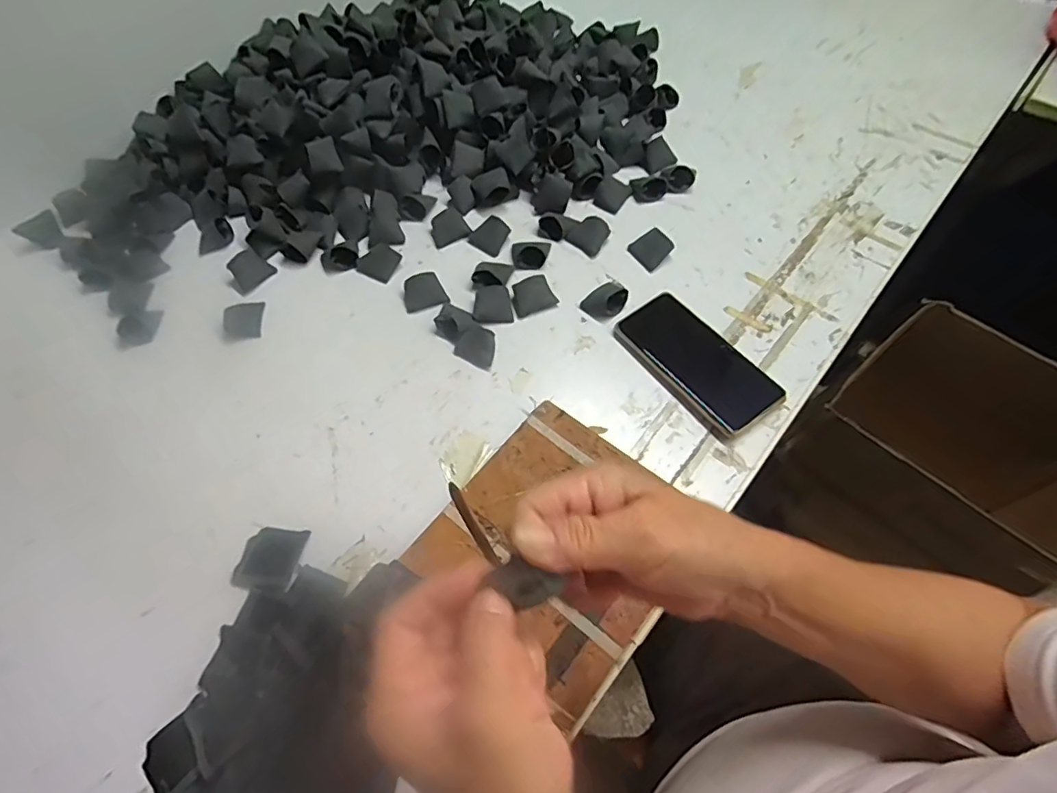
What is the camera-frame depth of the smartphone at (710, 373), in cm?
52.9
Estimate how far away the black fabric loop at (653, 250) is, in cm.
60.3
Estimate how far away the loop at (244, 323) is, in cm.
57.7
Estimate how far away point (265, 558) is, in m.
0.451
